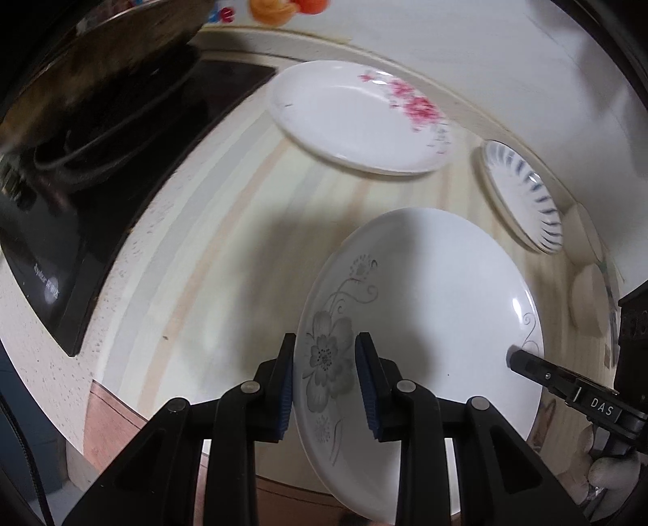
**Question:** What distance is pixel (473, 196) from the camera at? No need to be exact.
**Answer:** Estimated at 26 centimetres.

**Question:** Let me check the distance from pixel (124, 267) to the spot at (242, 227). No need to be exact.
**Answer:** About 11 centimetres.

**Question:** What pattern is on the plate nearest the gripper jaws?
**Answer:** Grey flowers and swirls

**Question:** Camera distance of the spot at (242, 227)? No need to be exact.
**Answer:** Roughly 19 centimetres.

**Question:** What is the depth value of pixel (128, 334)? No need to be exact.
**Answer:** About 14 centimetres from the camera.

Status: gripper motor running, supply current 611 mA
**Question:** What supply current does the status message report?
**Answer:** The status message reports a supply current of 611 mA.

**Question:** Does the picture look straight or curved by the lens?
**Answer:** Curved, like a fisheye view

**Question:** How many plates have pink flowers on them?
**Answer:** One

